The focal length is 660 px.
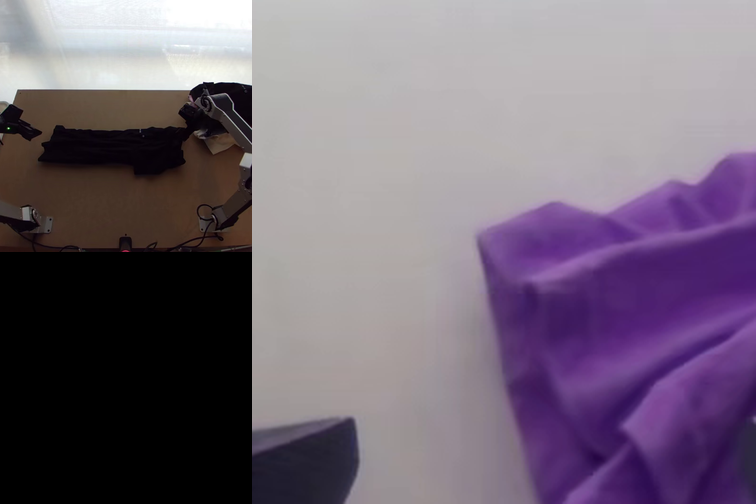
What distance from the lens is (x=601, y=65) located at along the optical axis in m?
0.313

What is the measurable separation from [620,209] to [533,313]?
2.40 inches

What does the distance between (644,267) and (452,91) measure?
13.0cm

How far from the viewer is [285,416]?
241 mm

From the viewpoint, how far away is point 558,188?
0.285 metres

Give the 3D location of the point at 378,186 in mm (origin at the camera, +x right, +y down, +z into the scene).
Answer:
(-55, -28, 280)

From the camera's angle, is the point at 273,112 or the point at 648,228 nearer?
the point at 648,228

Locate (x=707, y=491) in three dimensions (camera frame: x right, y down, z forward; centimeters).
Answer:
(7.0, 8.3, 20.7)

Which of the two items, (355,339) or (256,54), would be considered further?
(256,54)

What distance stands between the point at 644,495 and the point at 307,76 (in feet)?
0.783

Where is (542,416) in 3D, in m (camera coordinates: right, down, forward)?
(0.014, 0.060, 0.232)

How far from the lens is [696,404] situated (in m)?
0.205

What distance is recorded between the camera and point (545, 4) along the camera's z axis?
326 mm

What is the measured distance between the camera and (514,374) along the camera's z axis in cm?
23.9

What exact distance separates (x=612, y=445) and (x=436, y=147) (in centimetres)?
15.1

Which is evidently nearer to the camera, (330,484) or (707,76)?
(330,484)

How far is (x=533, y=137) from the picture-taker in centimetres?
29.4

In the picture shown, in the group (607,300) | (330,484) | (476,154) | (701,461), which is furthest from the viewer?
(476,154)

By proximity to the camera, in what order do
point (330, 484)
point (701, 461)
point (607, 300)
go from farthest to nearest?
point (607, 300) > point (701, 461) > point (330, 484)

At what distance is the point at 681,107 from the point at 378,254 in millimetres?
161

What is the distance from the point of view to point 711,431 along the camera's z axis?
20.4cm

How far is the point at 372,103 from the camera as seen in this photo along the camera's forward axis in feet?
0.972

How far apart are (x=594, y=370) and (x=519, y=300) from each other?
3.8cm
